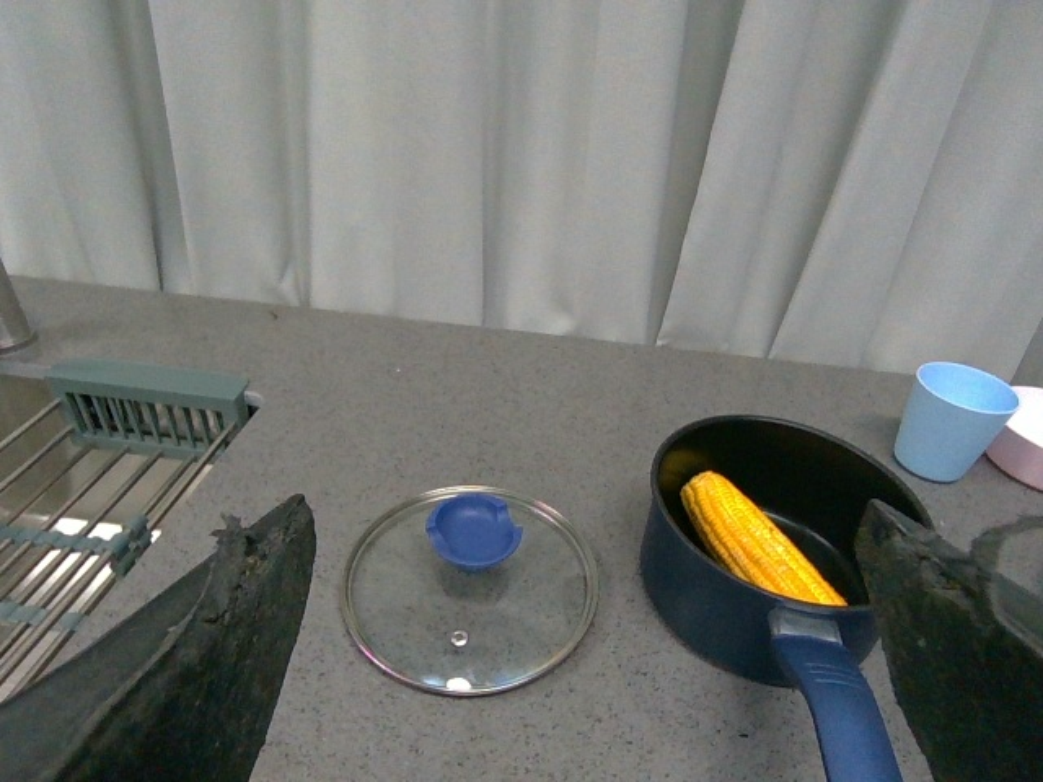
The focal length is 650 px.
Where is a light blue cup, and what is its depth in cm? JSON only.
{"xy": [957, 408], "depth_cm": 51.1}
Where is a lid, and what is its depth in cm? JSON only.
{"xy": [468, 593], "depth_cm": 42.9}
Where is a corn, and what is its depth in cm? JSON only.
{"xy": [737, 530], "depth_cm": 41.4}
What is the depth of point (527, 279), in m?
0.717
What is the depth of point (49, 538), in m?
0.530
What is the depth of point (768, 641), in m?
0.358
